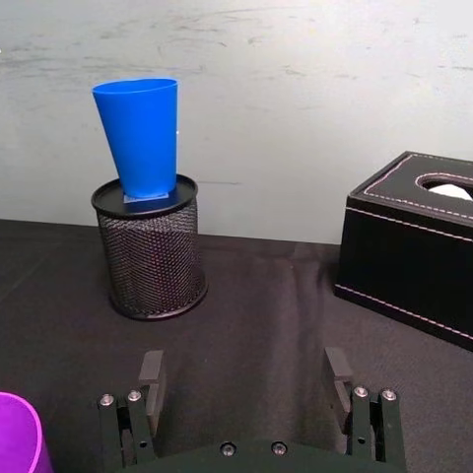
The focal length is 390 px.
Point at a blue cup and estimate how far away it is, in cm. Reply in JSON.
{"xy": [138, 108], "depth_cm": 26.0}
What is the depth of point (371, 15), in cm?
50.2
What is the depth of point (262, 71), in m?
0.573
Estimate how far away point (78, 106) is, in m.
0.685
